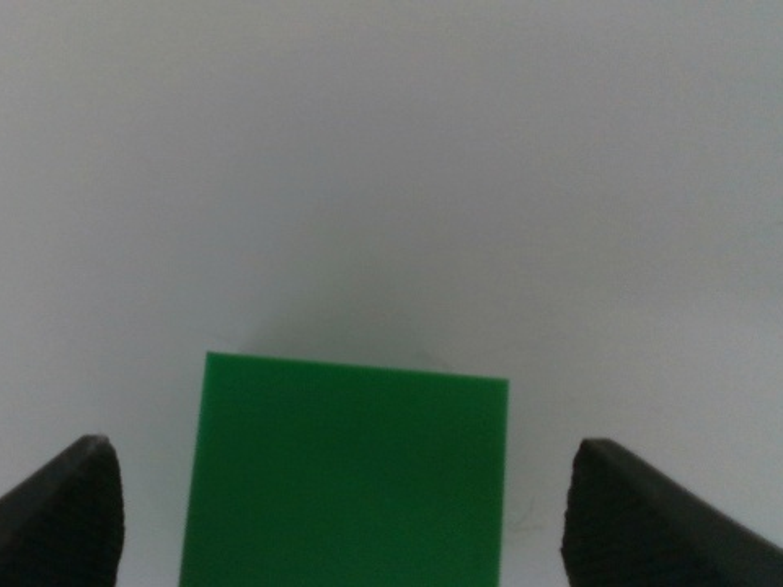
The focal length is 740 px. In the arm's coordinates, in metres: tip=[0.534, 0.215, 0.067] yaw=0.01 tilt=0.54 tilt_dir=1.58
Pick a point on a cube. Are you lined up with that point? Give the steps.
Cube: pixel (348, 473)
Going straight down, the gripper lands at: (347, 487)
Error right in the picture ≈ 0.000 m
Error up in the picture ≈ 0.002 m
Picture right, in the arm's axes = (cos(yaw), sin(yaw)) = (cos(0.01), sin(0.01)) = (1.000, 0.010)
Picture up, in the arm's axes = (-sin(yaw), cos(yaw)) = (-0.010, 1.000)
Move = error right * picture right + error up * picture up = 0.000 * (1.000, 0.010) + 0.002 * (-0.010, 1.000) = (0.000, 0.002) m
New position = tip + move = (0.534, 0.215) + (0.000, 0.002) = (0.534, 0.217) m
Length of the move = sqrt(0.000^2 + 0.002^2) = 0.002 m
Lined up (within 0.02 m)? 0.002 < 0.02, so yes
